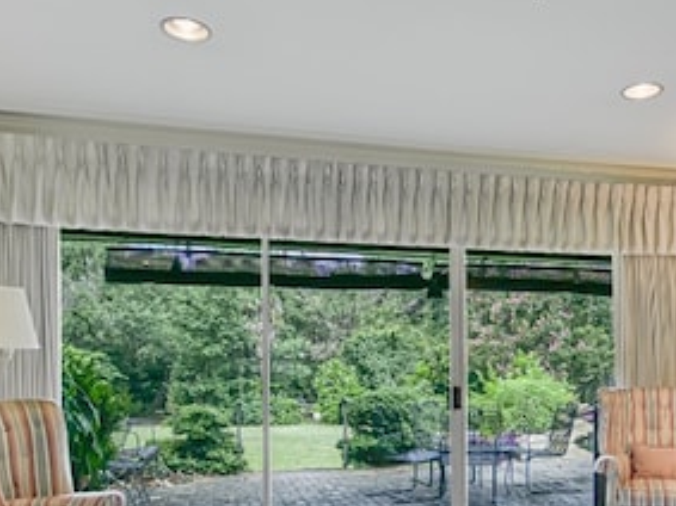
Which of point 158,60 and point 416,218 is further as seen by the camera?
point 416,218

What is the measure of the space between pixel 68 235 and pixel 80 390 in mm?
862

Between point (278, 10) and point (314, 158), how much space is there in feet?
4.96

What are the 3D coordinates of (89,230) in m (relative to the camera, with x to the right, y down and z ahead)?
(-1.35, -0.10, 4.27)

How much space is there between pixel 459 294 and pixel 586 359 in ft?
3.24

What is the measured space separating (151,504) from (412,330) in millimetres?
1850

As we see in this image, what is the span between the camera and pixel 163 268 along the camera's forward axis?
14.3 feet

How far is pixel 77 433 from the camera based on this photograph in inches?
163

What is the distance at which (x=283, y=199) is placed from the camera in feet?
14.1

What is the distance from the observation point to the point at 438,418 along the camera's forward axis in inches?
178

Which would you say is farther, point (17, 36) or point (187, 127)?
point (187, 127)

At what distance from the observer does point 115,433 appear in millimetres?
4197

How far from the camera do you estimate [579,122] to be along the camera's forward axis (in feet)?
13.2

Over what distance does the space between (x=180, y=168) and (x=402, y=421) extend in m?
1.97

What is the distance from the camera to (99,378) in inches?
166

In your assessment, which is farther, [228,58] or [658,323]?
[658,323]

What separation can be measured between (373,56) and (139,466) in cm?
261

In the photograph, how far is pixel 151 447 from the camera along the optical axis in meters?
4.23

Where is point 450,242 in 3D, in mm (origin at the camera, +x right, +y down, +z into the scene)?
(691, -51, 4456)

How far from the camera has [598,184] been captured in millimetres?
4653

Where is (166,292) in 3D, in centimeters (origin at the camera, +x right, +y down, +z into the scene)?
(-97, 25, 436)
